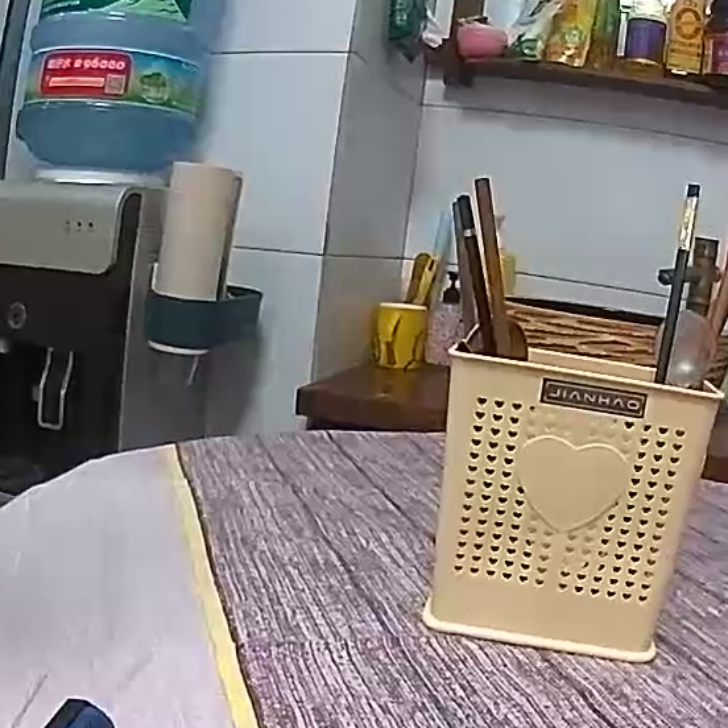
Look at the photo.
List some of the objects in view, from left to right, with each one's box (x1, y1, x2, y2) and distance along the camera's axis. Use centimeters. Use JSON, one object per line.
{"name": "yellow cup", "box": [372, 302, 427, 369], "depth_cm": 132.4}
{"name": "beige plastic utensil holder", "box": [423, 349, 723, 662], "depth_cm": 41.0}

